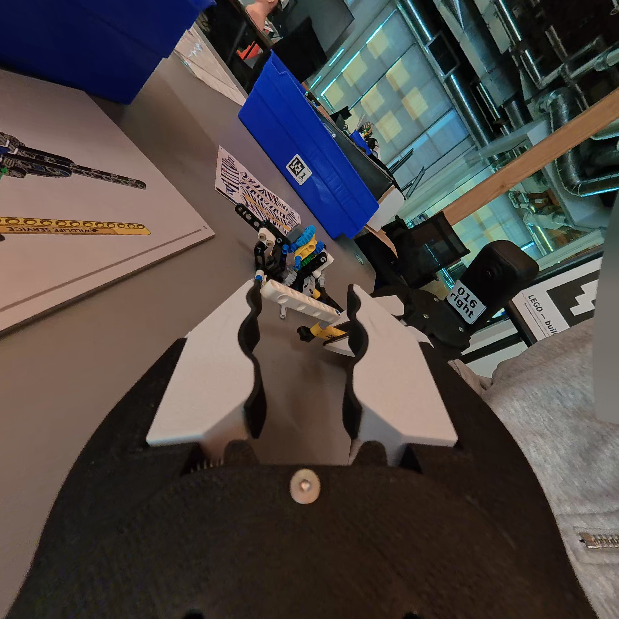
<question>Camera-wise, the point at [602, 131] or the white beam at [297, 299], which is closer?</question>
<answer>The white beam at [297, 299] is in front.</answer>
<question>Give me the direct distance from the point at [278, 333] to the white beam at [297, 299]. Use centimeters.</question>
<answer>roughly 7.7 cm</answer>
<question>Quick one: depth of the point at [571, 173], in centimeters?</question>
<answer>I'd estimate 298.0 cm.</answer>
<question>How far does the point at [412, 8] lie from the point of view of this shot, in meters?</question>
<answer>Close to 4.572 m.</answer>
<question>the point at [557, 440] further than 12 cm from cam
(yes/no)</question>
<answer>Yes</answer>
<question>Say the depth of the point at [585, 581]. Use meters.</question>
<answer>Looks like 0.151 m.</answer>
